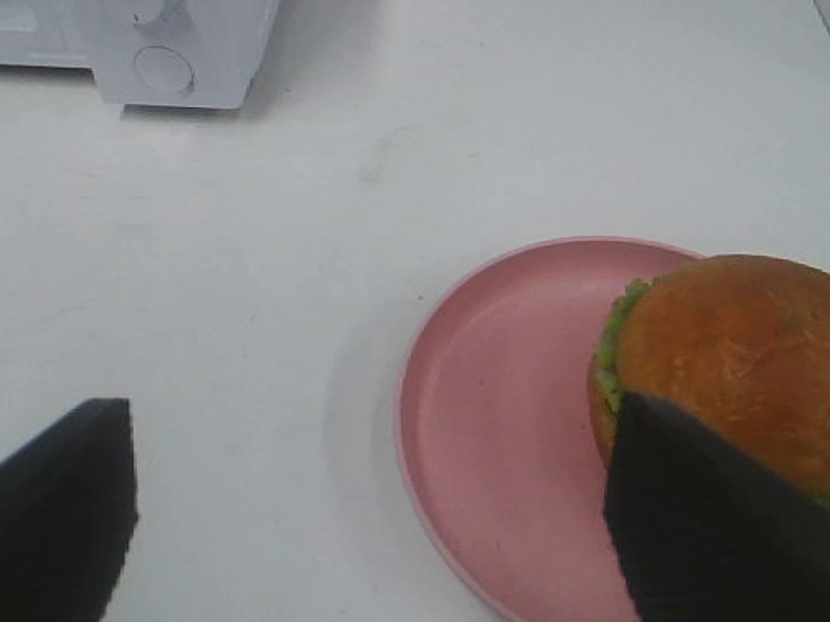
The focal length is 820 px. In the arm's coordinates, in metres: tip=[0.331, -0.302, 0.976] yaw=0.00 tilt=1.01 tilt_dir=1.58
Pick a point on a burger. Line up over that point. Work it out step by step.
Burger: pixel (751, 358)
Spot straight below the gripper: below the picture
Error right in the picture ≈ 0.136 m
Error up in the picture ≈ 0.094 m
Picture right, in the arm's axes = (cos(yaw), sin(yaw)) = (cos(0.00), sin(0.00)) = (1.000, 0.000)
Picture up, in the arm's axes = (-sin(yaw), cos(yaw)) = (0.000, 1.000)
Move = error right × picture right + error up × picture up = 0.136 × (1.000, 0.000) + 0.094 × (0.000, 1.000) = (0.136, 0.094) m
Goal = tip + move = (0.331, -0.302) + (0.136, 0.094) = (0.467, -0.208) m
Distance to move = √(0.136² + 0.094²) = 0.165 m
Already lined up (within 0.02 m)? 0.165 ≥ 0.02, so no
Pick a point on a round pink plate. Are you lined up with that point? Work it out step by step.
Round pink plate: pixel (504, 408)
Spot straight below the gripper: below the picture
Error right in the picture ≈ 0.066 m
Error up in the picture ≈ 0.125 m
Picture right, in the arm's axes = (cos(yaw), sin(yaw)) = (cos(0.00), sin(0.00)) = (1.000, 0.000)
Picture up, in the arm's axes = (-sin(yaw), cos(yaw)) = (0.000, 1.000)
Move = error right × picture right + error up × picture up = 0.066 × (1.000, 0.000) + 0.125 × (0.000, 1.000) = (0.066, 0.125) m
Goal = tip + move = (0.331, -0.302) + (0.066, 0.125) = (0.397, -0.177) m
Distance to move = √(0.066² + 0.125²) = 0.141 m
Lined up (within 0.02 m)? 0.141 ≥ 0.02, so no
